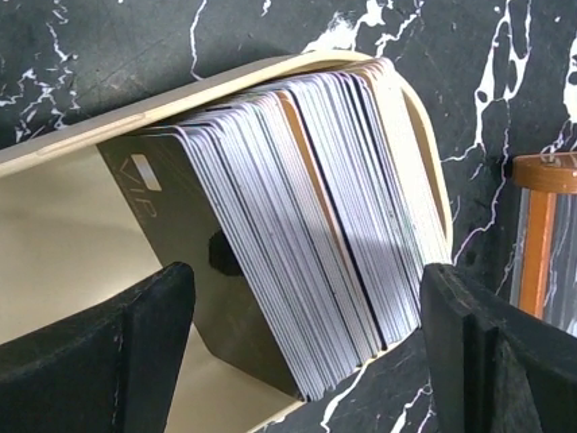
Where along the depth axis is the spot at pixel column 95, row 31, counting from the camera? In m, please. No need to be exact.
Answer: 0.16 meters
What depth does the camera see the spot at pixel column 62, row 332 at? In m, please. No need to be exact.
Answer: 0.10 meters
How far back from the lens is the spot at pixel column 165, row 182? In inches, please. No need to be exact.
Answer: 6 inches
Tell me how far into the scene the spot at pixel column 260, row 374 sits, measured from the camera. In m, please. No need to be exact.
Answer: 0.17 meters
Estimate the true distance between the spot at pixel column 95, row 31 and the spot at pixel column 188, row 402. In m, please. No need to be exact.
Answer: 0.12 meters
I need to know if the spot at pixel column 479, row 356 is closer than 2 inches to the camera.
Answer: no
